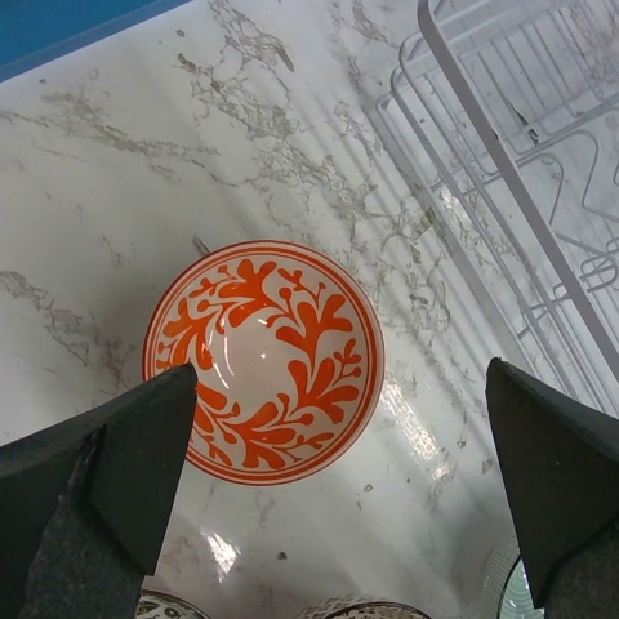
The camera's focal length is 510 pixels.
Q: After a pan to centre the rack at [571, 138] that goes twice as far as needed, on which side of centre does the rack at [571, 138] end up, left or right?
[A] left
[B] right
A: [A]
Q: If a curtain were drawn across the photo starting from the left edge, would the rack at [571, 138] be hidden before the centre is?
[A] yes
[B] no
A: [B]
